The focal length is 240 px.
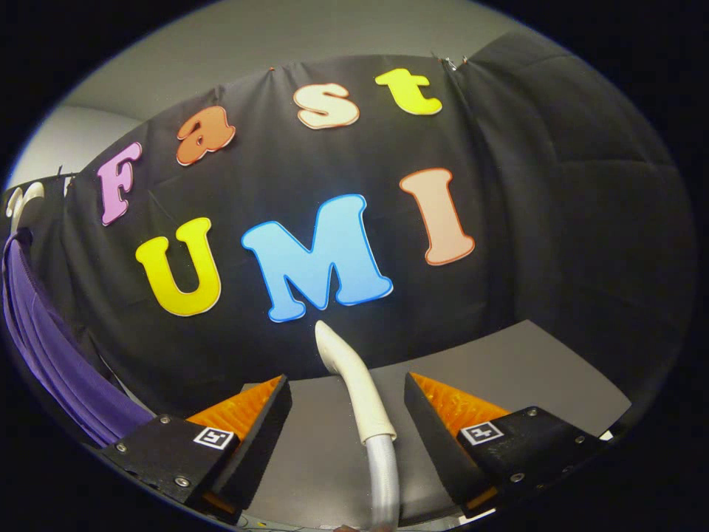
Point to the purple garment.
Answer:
[48, 355]

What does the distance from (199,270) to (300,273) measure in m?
0.29

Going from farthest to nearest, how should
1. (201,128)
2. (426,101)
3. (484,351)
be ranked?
(426,101), (201,128), (484,351)

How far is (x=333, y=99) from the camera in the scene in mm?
581

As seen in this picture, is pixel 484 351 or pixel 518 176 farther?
pixel 518 176

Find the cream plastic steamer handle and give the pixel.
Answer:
[351,377]

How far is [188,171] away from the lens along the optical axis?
54.3cm

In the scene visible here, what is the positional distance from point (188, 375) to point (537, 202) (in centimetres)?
126.4

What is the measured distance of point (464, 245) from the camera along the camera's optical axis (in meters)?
0.67

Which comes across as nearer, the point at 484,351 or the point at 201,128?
the point at 484,351

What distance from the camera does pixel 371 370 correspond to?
340 mm

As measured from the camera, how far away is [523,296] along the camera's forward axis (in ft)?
2.16

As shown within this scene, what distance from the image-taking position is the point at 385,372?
12.92 inches

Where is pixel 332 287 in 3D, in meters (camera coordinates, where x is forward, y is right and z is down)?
(0.624, -0.056, 0.062)

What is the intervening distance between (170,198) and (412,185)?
27.98 inches

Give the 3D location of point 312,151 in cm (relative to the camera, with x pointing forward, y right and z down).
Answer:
(59.1, -11.3, -36.2)

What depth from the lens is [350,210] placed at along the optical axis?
0.61 m

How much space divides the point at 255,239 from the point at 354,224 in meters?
0.26

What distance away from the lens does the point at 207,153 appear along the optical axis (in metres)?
0.55
